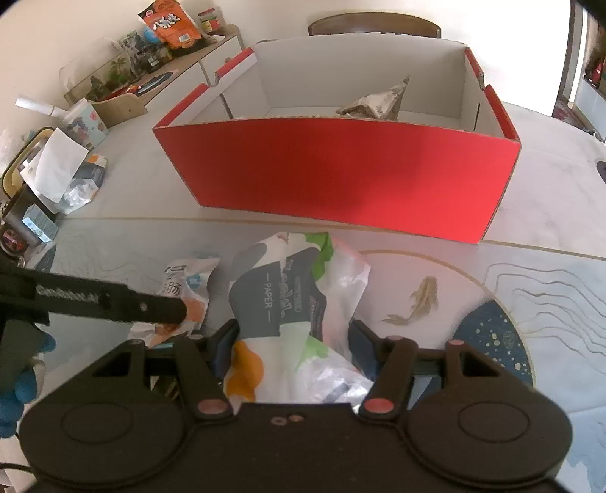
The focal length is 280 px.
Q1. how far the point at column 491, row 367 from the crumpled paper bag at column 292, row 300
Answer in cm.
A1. It comes to 7.9 cm.

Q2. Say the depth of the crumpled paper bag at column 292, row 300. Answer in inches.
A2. Its depth is about 4.5 in.

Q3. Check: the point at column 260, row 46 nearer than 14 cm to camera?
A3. nope

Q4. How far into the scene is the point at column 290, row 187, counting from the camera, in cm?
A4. 20.8 cm from the camera.

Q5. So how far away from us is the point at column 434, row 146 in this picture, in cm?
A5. I'd estimate 13.2 cm.

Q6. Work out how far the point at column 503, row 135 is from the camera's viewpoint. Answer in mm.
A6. I'd estimate 122 mm.

